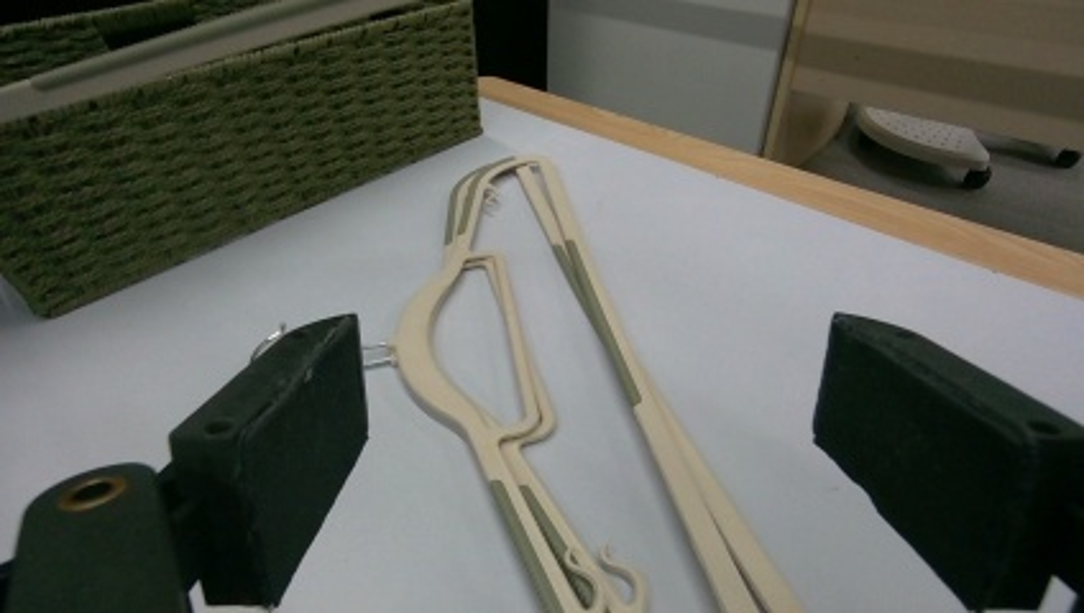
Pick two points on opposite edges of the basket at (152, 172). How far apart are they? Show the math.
Actual span ≈ 11.5 cm
Opposite edges: (213, 65), (262, 226)
Apparent span = √((262 − 213)² + (226 − 65)²) = 168 px
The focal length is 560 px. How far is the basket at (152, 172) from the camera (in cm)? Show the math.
Distance = focal length × actual span ÷ apparent span = 560 × 11.5 ÷ 168 = 38.3 cm
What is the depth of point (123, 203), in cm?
35.6
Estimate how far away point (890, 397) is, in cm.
8.2
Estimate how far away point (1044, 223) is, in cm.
143.4
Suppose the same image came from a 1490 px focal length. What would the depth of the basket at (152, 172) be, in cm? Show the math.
Distance = focal length × actual span ÷ apparent span = 1490 × 11.5 ÷ 168 = 102.0 cm
